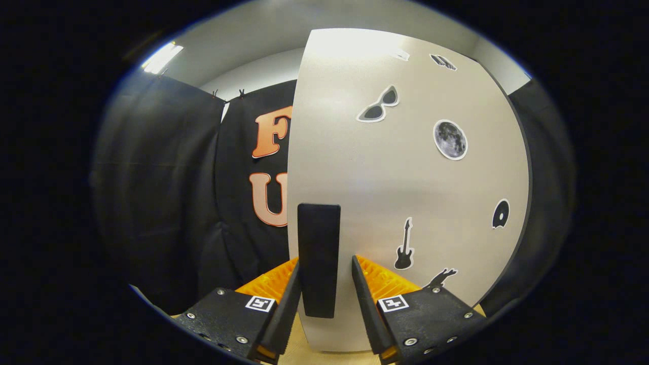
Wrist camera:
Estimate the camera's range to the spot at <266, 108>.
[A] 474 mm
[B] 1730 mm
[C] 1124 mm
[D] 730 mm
[D] 730 mm
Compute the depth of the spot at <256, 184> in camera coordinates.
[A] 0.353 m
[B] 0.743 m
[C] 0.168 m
[B] 0.743 m
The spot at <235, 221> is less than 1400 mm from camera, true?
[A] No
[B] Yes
[B] Yes
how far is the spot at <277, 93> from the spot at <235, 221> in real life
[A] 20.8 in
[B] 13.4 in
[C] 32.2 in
[C] 32.2 in
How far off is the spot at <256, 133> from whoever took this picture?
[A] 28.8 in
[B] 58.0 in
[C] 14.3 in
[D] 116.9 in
[A] 28.8 in
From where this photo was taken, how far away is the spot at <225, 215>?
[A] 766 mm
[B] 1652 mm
[A] 766 mm
